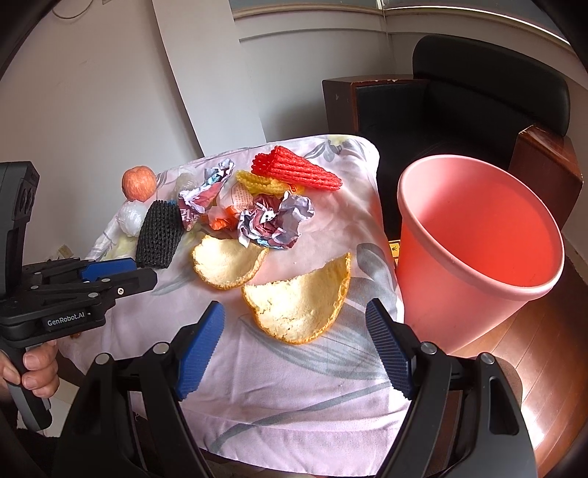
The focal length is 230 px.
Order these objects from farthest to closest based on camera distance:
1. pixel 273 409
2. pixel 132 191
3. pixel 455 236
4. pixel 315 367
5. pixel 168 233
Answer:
1. pixel 132 191
2. pixel 455 236
3. pixel 168 233
4. pixel 315 367
5. pixel 273 409

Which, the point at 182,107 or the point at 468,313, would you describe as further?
the point at 182,107

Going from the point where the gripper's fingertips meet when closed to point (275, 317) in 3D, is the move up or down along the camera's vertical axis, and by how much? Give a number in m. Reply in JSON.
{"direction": "down", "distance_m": 0.023}

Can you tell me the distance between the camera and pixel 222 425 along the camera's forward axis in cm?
11.4

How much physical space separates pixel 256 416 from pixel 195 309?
12.2 centimetres

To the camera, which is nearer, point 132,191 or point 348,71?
point 132,191

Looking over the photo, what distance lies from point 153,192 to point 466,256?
62.4 centimetres

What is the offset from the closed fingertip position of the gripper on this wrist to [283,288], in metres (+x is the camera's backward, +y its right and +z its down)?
(-0.060, -0.011, 0.003)

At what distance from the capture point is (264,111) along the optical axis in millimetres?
1045

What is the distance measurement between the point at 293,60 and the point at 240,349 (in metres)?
1.266

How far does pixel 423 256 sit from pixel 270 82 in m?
1.159

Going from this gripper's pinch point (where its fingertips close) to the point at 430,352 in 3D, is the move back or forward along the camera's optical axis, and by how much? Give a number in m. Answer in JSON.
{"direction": "back", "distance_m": 0.061}

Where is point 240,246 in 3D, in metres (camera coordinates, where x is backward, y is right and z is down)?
(-0.239, -0.059, 0.004)

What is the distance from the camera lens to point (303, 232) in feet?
0.820

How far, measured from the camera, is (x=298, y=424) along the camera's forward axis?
110 mm

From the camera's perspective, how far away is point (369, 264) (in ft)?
0.627

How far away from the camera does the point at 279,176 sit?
219 millimetres

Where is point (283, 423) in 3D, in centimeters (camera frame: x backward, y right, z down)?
(-11.2, -0.7, 11.7)

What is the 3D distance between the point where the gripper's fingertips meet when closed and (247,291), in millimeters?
47

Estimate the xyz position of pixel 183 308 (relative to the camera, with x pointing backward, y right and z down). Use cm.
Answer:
(-20.4, -11.4, 6.8)

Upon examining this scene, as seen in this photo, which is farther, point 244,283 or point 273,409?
point 244,283

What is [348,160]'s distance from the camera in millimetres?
327

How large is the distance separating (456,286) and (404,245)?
0.078m

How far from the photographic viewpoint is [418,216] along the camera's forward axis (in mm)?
291

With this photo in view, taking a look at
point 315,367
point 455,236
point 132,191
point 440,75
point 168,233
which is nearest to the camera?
point 315,367

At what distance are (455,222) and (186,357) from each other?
1.270ft

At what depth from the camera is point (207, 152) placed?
33.47 inches
